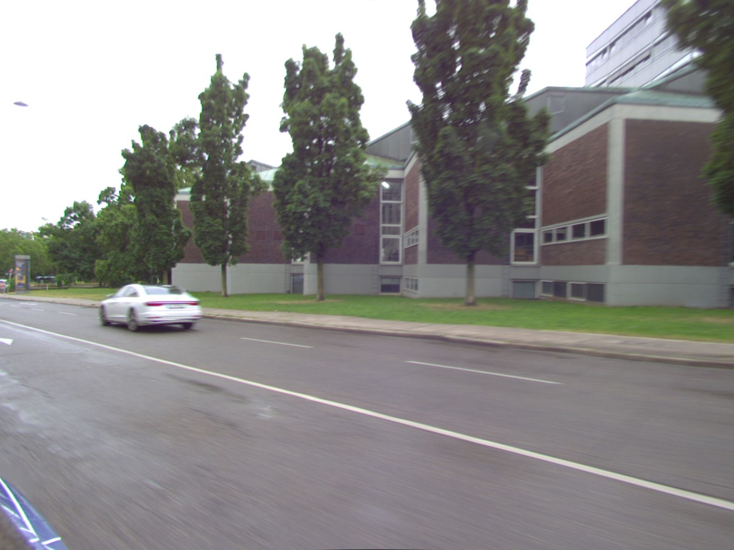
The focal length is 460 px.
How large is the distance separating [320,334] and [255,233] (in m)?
27.1

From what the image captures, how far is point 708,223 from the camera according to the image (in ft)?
63.7

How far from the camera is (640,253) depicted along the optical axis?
63.3 feet

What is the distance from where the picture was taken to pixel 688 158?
19.4m

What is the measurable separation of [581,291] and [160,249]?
107ft

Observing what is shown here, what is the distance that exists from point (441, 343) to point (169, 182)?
1343 inches

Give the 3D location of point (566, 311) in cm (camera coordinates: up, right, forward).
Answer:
(-139, 774, 1760)

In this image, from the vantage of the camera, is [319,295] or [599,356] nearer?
[599,356]

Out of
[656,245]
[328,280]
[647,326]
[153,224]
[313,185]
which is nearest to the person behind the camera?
[647,326]

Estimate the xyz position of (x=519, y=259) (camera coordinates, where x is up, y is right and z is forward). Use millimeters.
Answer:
(891, 9047, 26870)

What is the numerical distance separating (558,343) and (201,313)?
995 centimetres

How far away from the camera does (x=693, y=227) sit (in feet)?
63.6

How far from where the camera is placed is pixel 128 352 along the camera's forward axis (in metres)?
10.3

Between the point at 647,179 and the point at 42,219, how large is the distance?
258ft

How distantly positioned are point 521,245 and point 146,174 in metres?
30.1

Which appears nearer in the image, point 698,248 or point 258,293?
point 698,248

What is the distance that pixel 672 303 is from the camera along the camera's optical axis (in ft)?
63.7

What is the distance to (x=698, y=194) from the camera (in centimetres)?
1943

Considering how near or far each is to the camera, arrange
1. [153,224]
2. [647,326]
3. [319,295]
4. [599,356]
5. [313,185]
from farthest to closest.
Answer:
[153,224] > [319,295] > [313,185] > [647,326] > [599,356]

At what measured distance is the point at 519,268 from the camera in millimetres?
26318

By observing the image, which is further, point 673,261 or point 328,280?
point 328,280

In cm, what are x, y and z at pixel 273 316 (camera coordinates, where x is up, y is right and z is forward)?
(-177, -404, 1980)

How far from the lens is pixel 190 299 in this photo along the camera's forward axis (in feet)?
44.9
